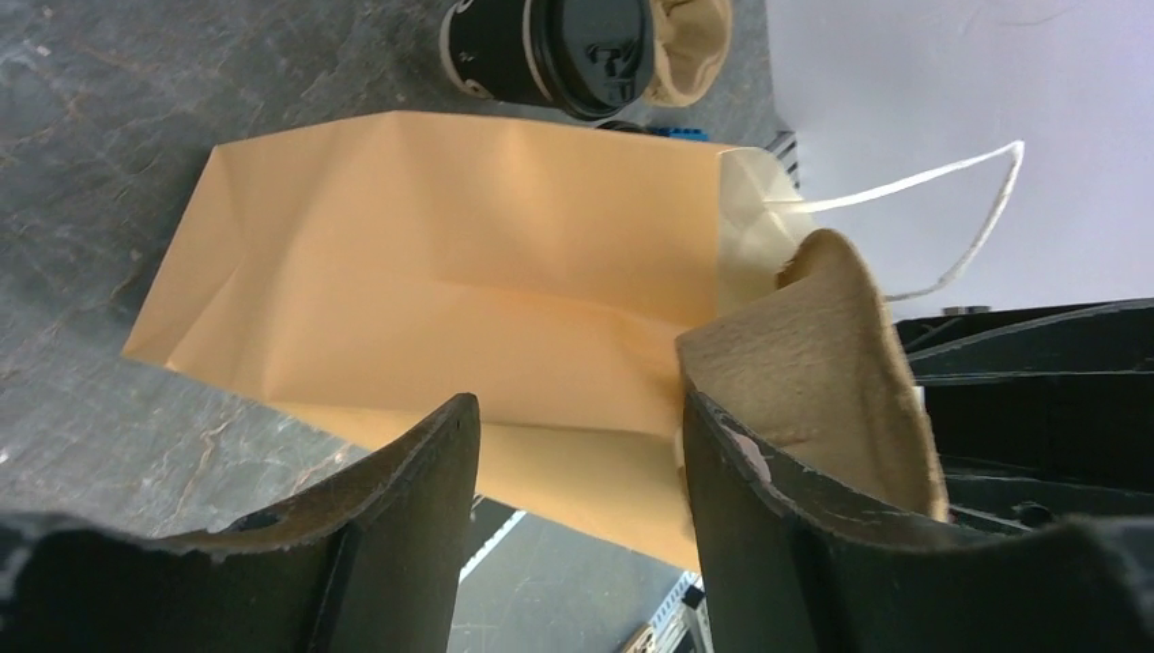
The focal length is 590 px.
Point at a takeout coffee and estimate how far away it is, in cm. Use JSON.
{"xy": [546, 53], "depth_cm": 30.0}
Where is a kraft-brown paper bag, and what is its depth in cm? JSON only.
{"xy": [422, 257], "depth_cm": 19.7}
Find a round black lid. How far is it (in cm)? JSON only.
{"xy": [595, 44], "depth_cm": 31.5}
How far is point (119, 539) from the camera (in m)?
0.038
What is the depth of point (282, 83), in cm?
31.2
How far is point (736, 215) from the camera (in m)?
0.184
